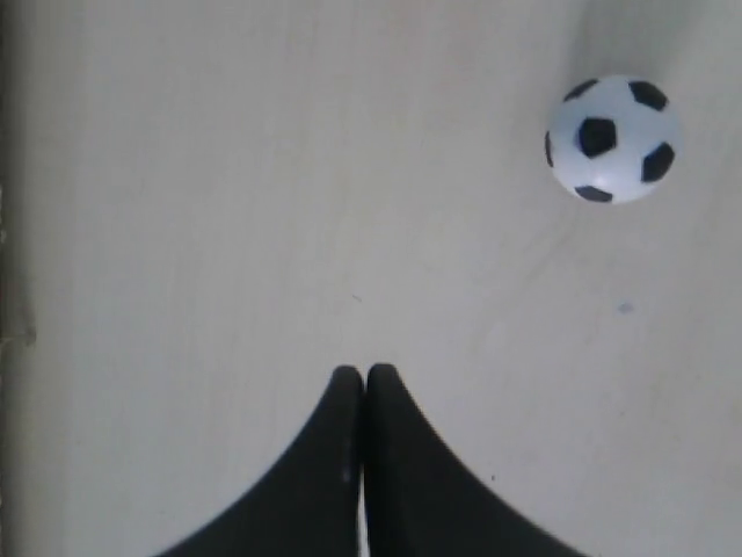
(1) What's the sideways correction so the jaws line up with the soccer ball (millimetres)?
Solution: 63 millimetres to the right.
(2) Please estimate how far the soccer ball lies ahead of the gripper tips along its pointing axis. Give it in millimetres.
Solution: 44 millimetres.
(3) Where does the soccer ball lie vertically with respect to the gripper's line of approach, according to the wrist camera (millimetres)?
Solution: 51 millimetres up.
